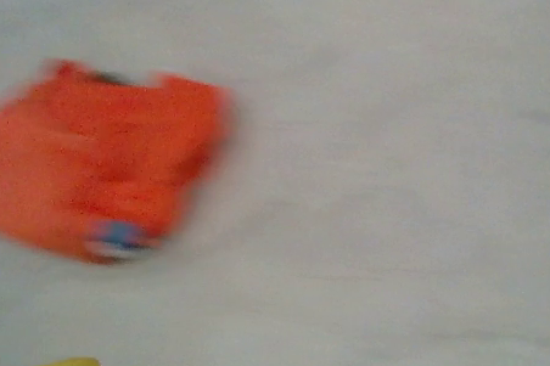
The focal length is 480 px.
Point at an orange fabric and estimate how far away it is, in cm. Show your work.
Position in the image: (83, 151)
Edges: (67, 254), (119, 85)
Apparent span = sqrt((119 - 67)^2 + (254 - 85)^2) = 177 px
True span: about 14.9 cm
Distance = focal length * true span / apparent span = 480 * 14.9 / 177 = 40.4 cm
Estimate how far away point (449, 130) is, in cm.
34.5
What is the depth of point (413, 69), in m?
0.374
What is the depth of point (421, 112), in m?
0.358
